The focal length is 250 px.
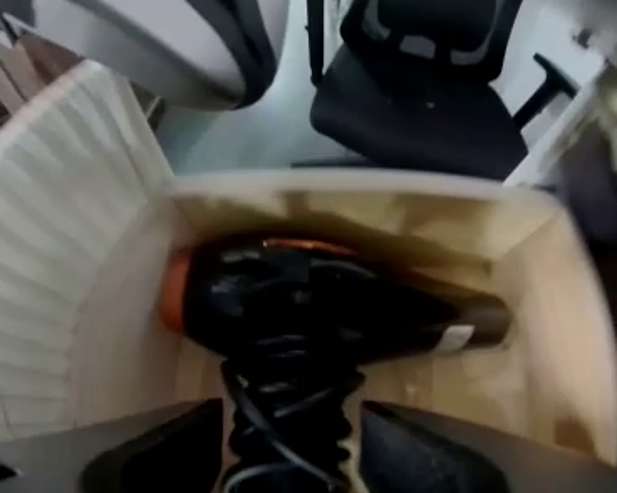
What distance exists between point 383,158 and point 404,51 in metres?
0.447

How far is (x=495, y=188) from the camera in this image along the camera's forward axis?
148 millimetres

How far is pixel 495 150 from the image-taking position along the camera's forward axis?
1.554 ft

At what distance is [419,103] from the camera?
52.3cm

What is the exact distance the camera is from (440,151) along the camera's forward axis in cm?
46.2

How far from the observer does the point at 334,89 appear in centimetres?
54.9

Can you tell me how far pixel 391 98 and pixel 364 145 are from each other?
0.520 ft

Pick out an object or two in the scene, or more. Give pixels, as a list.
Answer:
- hair dryer (326, 304)

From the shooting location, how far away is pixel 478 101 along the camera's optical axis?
548mm

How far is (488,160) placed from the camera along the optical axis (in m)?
0.461

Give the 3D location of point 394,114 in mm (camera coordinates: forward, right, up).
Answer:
(502, 180, 281)

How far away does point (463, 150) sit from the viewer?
466 mm

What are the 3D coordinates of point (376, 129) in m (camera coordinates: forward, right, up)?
(0.484, 0.134, 0.234)
